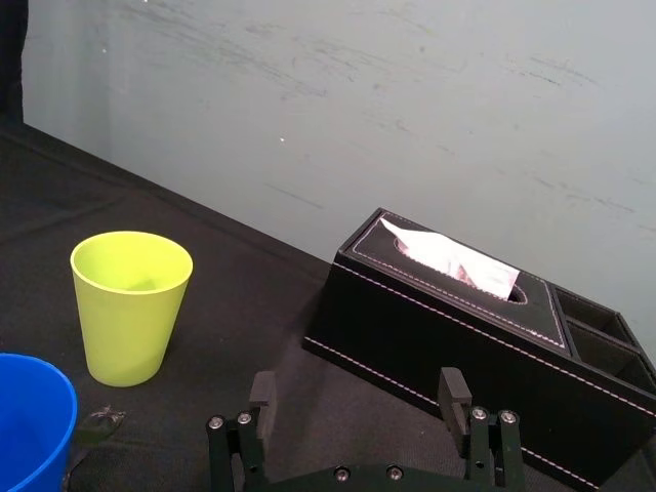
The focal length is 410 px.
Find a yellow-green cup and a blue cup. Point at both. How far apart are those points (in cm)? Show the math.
Yellow-green cup: at (131, 305), depth: about 21.1 cm
Blue cup: at (31, 420), depth: about 16.6 cm
Gap in the image plane: about 4.6 cm
Depth gap = 21.1 - 16.6 = 4.5 cm
Straight-line distance = sqrt(gap in the image plane^2 + depth gap^2) = sqrt(4.6^2 + 4.5^2) = 6.4 cm
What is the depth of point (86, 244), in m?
0.230
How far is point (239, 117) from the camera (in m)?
0.726
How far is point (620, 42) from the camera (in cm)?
50.9
